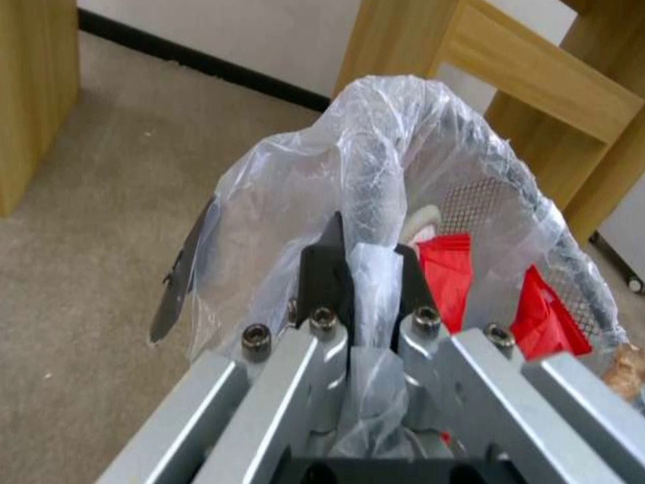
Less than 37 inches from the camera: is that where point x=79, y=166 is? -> Yes
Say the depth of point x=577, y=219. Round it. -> 37 inches
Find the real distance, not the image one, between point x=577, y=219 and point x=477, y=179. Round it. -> 39 inches
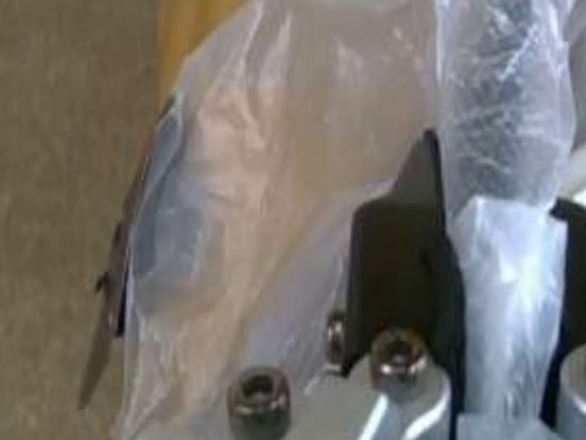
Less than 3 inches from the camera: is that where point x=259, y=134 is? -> No
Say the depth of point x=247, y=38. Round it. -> 6 inches
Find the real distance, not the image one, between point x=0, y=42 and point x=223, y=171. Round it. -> 22 inches
